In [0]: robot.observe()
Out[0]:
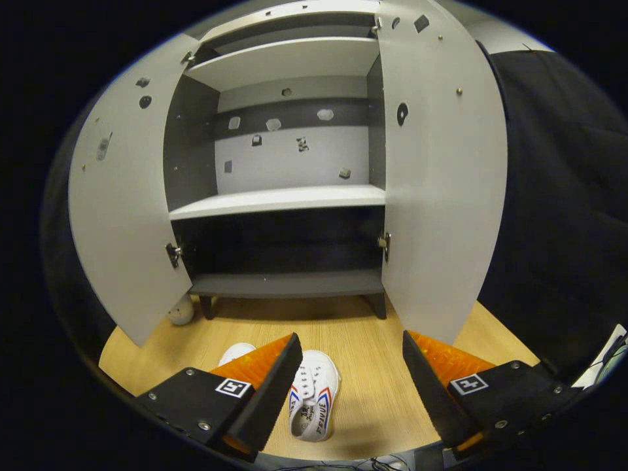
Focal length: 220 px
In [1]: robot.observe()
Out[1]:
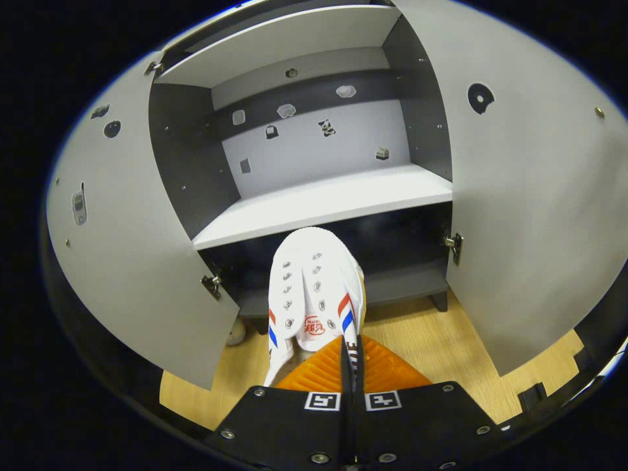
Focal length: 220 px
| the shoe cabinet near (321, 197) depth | 0.426 metres |
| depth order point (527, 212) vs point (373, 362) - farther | Point (527, 212) |
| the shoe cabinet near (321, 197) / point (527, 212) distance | 0.365 metres |
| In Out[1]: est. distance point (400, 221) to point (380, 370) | 0.573 metres |
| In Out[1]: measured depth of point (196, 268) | 0.363 metres |
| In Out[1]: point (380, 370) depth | 0.082 metres |
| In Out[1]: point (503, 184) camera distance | 0.158 metres |
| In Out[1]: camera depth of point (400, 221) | 0.592 metres |
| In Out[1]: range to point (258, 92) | 0.438 metres |
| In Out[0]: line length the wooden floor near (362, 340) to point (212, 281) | 0.375 metres |
